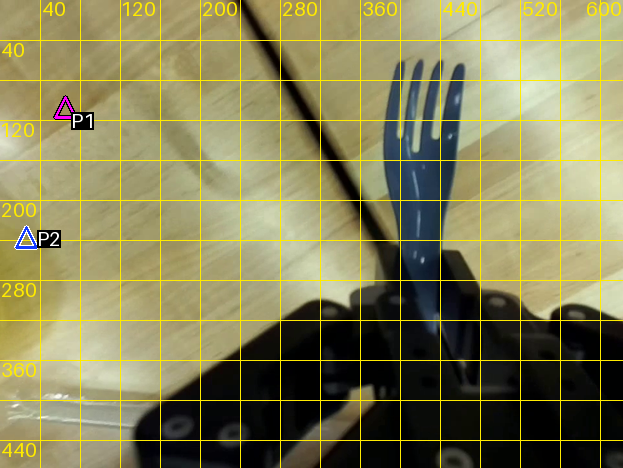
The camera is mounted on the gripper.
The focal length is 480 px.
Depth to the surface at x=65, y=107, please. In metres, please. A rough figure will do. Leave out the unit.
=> 0.27
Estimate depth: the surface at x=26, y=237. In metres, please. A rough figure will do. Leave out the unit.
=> 0.28
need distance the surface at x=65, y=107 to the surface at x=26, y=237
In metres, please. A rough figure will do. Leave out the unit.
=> 0.08
